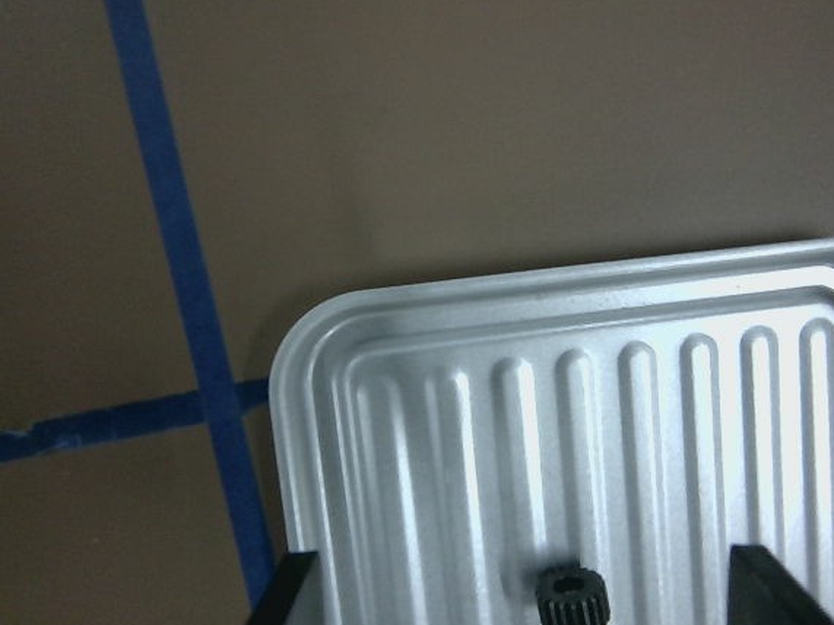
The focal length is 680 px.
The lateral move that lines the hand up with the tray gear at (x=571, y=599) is 0.017 m right.
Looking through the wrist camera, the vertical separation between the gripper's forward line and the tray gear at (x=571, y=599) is 0.026 m down.
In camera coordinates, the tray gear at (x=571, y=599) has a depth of 0.197 m.
